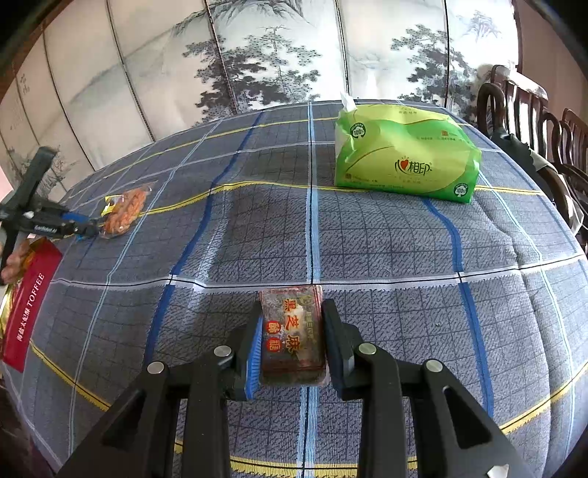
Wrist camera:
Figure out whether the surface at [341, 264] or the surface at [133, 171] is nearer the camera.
Going with the surface at [341, 264].

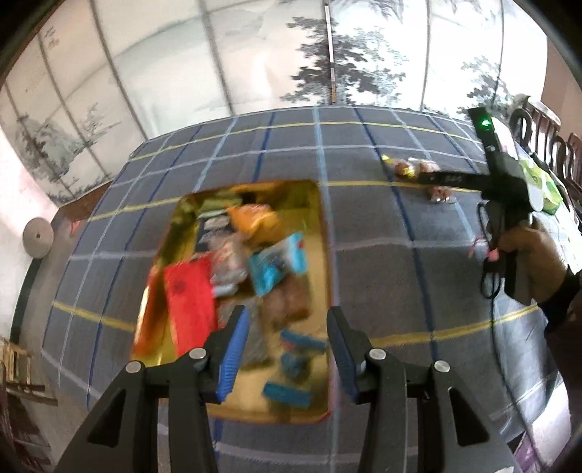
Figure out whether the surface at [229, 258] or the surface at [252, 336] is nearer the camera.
Going with the surface at [252, 336].

